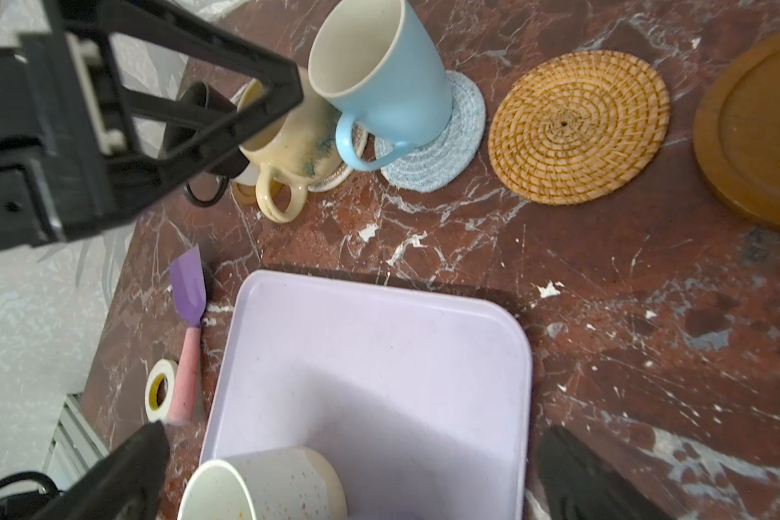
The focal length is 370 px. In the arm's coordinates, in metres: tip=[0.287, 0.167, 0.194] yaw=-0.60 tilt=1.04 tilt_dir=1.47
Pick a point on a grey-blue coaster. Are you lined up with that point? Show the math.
Grey-blue coaster: pixel (456, 147)
Spot straight below the gripper: (528, 412)
Gap right in the picture ≈ -0.023 m
Gap up in the picture ≈ 0.184 m
Picture right, in the arm's axes = (cos(yaw), sin(yaw)) = (cos(-0.60), sin(-0.60)) = (0.825, -0.565)
Picture up, in the arm's axes = (-sin(yaw), cos(yaw)) = (0.565, 0.825)
Move = gap right × picture right + gap up × picture up = -0.023 × (0.825, -0.565) + 0.184 × (0.565, 0.825) = (0.085, 0.165) m
Target = tip + move = (0.287, 0.167) + (0.085, 0.165) = (0.372, 0.332) m
Length of the move = √(0.085² + 0.165²) = 0.186 m
Lined up (within 0.02 m)? 0.186 ≥ 0.02, so no
